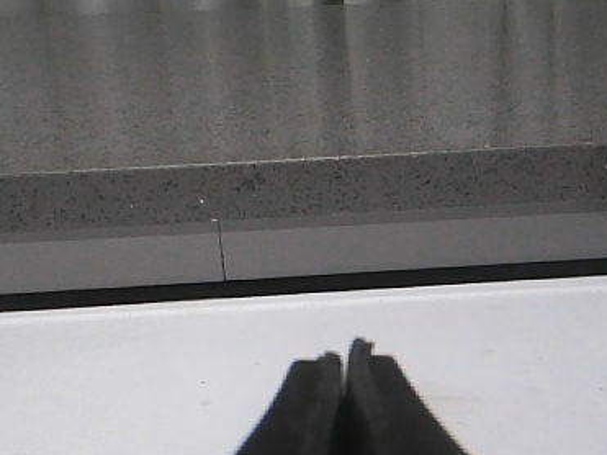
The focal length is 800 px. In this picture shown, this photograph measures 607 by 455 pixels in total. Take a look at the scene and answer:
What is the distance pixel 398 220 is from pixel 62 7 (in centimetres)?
76.7

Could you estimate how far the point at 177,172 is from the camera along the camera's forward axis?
50.5 cm

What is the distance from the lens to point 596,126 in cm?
52.2

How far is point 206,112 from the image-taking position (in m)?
0.618

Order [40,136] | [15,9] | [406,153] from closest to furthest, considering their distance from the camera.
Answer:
1. [406,153]
2. [40,136]
3. [15,9]

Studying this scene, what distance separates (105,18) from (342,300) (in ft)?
2.240

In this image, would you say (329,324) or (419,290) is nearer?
(329,324)

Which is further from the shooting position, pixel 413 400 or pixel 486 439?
pixel 486 439

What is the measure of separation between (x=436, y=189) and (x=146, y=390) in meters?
0.214

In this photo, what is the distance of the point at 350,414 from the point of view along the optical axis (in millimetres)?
115

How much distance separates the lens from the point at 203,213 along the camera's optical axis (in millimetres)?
516

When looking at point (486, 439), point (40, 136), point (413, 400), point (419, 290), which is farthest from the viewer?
point (40, 136)

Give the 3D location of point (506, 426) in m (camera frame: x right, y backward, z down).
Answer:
(0.103, -0.403, 0.100)

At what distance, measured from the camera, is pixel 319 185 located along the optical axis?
50.8 cm

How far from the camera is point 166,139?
557 mm

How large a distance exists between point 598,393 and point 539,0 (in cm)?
70.8

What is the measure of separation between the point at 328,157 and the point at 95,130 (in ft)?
0.618

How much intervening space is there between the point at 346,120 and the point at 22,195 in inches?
8.73

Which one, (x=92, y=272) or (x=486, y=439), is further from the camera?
(x=92, y=272)

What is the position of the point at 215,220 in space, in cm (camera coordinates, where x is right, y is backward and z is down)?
(-5.7, -51.9, -0.5)

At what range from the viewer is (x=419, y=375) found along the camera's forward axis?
0.449 metres

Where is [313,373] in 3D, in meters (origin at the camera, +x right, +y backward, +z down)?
(0.001, -0.120, 0.022)

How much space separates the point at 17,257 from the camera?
54.1 cm
